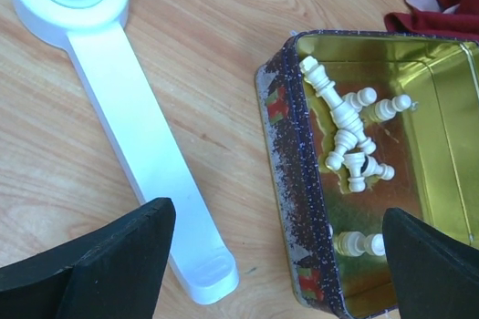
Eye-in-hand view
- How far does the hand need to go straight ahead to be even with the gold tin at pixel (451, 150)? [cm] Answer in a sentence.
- Measured along the approach axis, the fingertips are short of the gold tin at pixel (451, 150) by 14.1 cm.
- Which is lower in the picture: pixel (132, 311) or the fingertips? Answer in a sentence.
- Pixel (132, 311) is lower in the picture.
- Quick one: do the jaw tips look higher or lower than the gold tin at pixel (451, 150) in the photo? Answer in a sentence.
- The jaw tips are lower in the photo.
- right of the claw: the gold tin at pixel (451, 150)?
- Yes.
